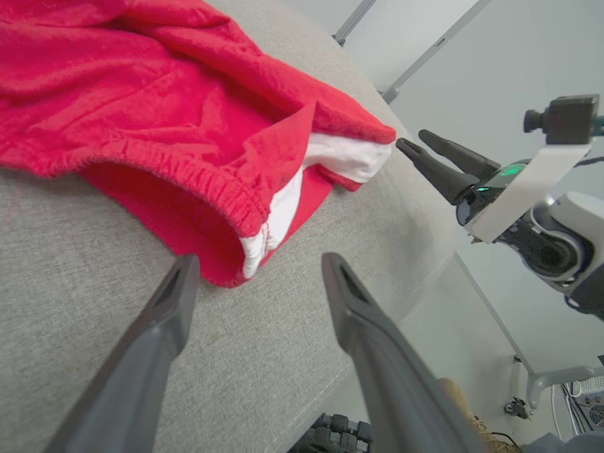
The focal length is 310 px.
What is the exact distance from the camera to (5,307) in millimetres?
94

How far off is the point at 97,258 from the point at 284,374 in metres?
0.11

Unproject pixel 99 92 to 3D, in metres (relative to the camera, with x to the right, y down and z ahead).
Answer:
(-0.097, -0.065, 0.140)

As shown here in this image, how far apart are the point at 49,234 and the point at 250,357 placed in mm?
108

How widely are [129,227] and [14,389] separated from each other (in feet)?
0.25

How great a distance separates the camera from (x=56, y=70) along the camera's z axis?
0.13 meters

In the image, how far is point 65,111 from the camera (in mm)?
123

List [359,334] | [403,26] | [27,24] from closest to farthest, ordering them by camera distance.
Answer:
[359,334], [27,24], [403,26]

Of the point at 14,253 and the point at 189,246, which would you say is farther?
the point at 189,246

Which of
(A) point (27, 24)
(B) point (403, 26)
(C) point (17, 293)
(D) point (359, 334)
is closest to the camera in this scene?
(D) point (359, 334)

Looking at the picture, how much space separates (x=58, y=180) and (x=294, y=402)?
0.16 m

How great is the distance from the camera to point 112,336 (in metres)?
0.12

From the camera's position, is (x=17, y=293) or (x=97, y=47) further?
(x=97, y=47)

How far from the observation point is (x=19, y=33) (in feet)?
0.38

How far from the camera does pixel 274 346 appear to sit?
17.1 centimetres

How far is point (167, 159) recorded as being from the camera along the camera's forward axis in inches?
4.22

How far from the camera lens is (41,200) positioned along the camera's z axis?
0.12 m

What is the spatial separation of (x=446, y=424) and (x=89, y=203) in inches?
5.87

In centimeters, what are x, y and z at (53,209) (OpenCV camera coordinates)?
(-10.4, -0.7, 11.8)

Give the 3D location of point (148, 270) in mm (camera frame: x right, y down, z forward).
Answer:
(-72, 21, 138)

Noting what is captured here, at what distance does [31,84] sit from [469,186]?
0.30 m

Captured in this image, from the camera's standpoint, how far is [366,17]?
1.16 metres
